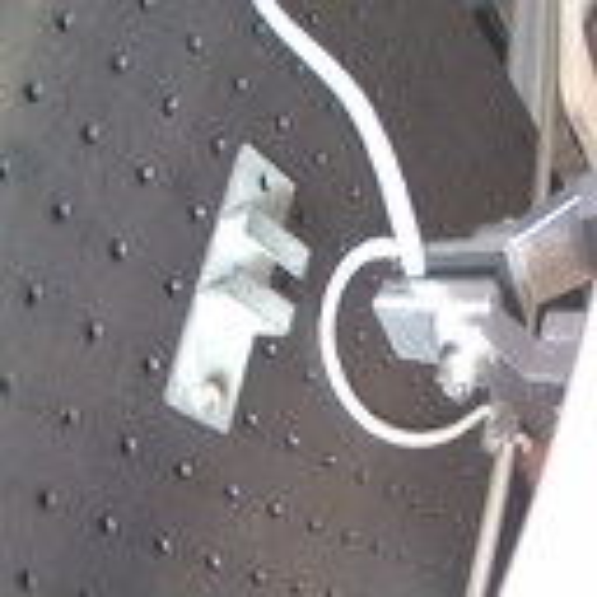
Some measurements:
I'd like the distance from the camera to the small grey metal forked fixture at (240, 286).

around 0.178 meters

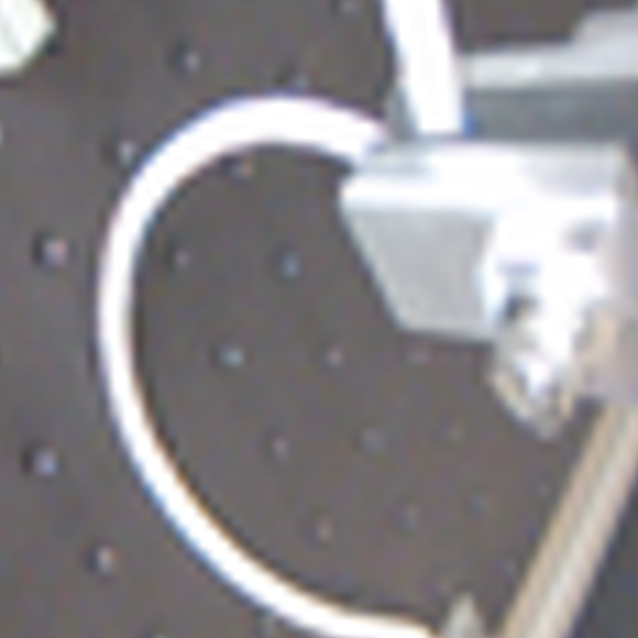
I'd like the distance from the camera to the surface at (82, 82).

around 0.252 meters

